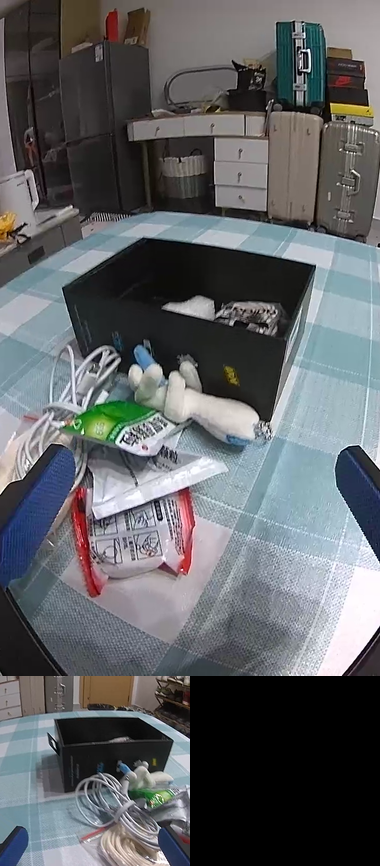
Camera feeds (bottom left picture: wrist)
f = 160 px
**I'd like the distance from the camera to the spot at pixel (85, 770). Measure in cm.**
20.4cm

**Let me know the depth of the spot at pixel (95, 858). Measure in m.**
0.141m

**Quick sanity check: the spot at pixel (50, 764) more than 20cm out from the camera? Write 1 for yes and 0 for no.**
1

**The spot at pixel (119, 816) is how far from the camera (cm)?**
15.3cm

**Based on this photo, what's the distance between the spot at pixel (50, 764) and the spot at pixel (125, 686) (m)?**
2.594m

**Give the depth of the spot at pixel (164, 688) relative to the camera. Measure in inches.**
60.3in

